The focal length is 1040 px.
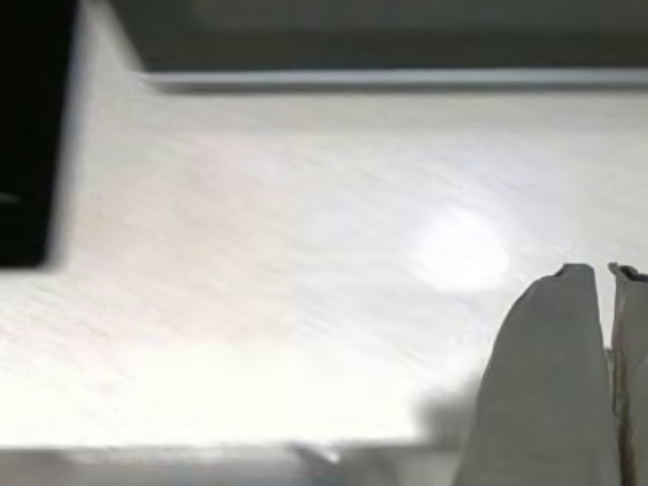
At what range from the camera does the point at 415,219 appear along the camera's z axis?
587 millimetres

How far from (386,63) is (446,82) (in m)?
0.06

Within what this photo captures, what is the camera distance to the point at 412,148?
0.60 metres

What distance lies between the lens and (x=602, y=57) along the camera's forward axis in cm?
55.1

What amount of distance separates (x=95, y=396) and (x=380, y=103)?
22.9cm

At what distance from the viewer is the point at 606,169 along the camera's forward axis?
1.919 ft

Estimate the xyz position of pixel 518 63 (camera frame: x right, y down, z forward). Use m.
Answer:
(0.106, -0.097, 0.563)

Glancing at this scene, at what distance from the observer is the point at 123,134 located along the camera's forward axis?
0.63 metres

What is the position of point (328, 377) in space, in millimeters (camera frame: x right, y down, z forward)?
(4, 72, 556)

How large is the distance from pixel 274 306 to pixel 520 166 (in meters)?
0.16

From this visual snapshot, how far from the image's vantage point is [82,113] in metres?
0.64

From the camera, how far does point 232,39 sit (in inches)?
21.68

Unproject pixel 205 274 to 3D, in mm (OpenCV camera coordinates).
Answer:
(-63, 18, 590)

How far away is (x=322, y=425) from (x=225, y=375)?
0.194 ft

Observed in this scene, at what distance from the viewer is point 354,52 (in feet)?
1.83

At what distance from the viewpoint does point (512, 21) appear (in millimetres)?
530
